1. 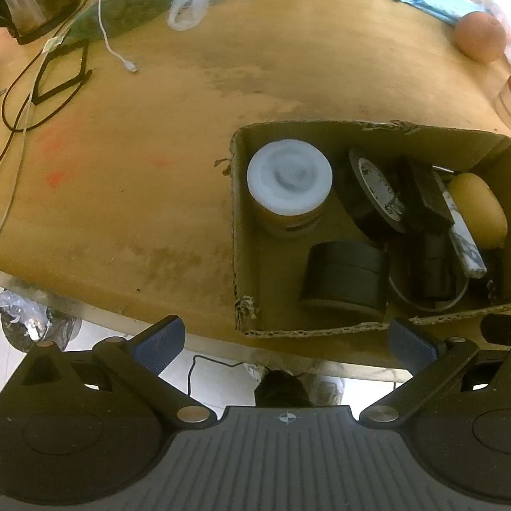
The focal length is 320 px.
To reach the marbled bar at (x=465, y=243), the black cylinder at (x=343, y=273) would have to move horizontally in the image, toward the right.
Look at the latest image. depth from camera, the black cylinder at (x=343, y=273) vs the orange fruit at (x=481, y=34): closer
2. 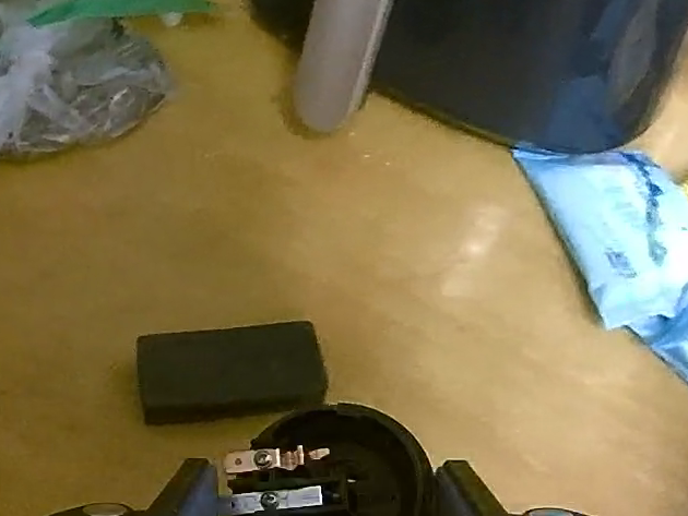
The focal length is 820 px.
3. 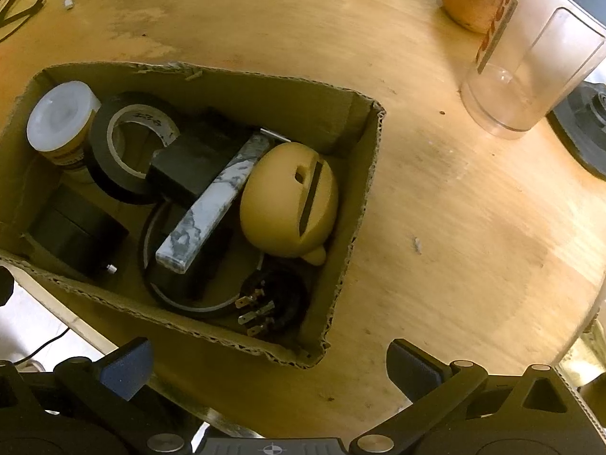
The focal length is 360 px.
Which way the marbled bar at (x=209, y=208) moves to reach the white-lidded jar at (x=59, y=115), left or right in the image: left.
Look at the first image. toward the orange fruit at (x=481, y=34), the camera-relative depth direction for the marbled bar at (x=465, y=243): farther
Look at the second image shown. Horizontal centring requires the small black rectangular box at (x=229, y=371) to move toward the right.
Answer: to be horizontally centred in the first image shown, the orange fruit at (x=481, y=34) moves left.
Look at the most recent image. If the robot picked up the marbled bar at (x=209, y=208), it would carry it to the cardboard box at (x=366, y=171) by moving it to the right in the frame.
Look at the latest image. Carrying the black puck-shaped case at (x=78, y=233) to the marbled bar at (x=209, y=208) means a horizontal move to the right in the frame.
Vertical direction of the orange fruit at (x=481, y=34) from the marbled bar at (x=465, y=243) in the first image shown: up
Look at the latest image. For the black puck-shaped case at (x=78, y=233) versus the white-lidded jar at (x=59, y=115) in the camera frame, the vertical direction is down.
